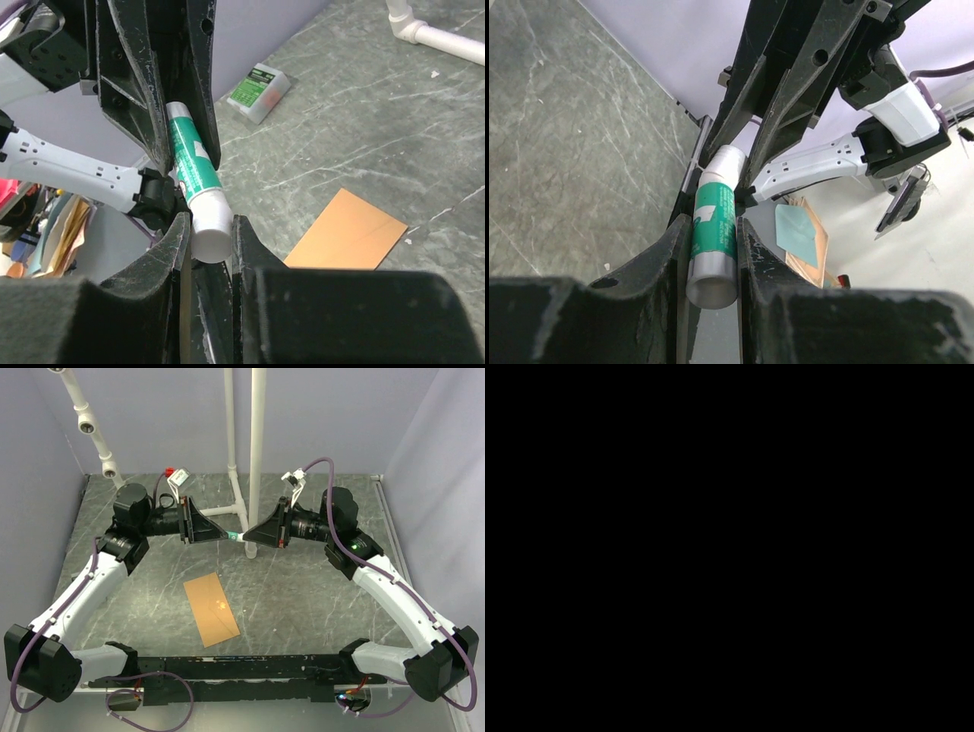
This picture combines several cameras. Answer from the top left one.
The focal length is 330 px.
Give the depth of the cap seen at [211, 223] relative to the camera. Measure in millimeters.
Approximately 137 mm.
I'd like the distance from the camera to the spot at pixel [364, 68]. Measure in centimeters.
Approximately 57.5 cm.
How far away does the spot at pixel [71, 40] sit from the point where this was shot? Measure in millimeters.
Approximately 258 mm.
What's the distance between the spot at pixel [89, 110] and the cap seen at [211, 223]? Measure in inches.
Approximately 27.8 in.
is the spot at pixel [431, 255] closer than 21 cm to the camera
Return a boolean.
False
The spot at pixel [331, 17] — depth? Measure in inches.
Approximately 27.1 in.
